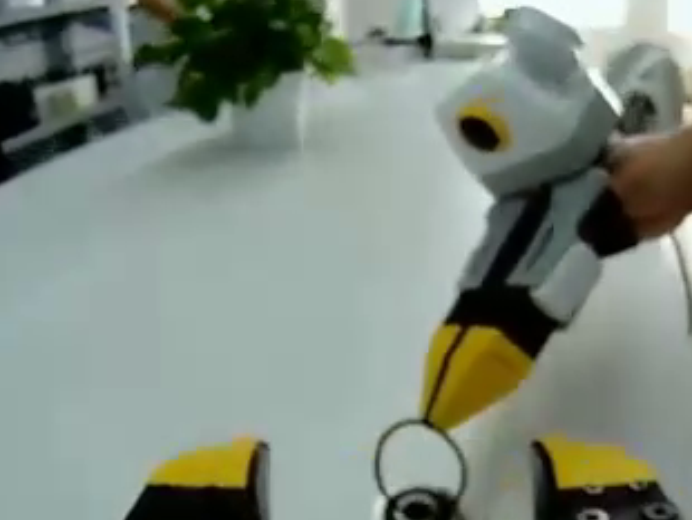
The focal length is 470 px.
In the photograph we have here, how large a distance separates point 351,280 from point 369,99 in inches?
32.93

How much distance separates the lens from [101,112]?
221.3cm

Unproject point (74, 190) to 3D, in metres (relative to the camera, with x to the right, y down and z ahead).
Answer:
(-0.478, -0.111, 0.730)

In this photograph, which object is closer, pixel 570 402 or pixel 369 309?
pixel 570 402

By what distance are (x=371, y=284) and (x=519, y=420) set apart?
0.183 m

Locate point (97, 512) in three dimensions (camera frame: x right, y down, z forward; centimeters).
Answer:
(-14.4, 14.5, 21.7)

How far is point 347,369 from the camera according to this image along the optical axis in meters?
0.314

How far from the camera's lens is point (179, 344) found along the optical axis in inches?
13.83

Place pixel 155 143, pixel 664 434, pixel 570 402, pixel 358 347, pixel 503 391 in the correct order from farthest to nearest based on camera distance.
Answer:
pixel 155 143 → pixel 358 347 → pixel 570 402 → pixel 664 434 → pixel 503 391

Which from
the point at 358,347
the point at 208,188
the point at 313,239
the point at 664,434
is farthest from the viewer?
the point at 208,188

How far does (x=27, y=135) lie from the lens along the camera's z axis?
175.1cm

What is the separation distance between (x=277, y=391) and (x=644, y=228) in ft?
0.813

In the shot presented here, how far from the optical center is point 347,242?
0.476 m

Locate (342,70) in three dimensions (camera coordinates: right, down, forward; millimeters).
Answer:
(-10, -323, 768)

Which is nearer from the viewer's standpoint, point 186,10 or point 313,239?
point 313,239

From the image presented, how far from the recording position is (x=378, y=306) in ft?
1.231

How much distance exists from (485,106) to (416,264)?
0.234 meters

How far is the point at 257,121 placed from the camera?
0.794m

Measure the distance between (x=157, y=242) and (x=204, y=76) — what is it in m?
0.343

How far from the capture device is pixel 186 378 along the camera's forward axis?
318 millimetres

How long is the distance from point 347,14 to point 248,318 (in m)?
5.213

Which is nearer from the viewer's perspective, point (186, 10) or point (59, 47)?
point (186, 10)

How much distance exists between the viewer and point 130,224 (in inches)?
22.62
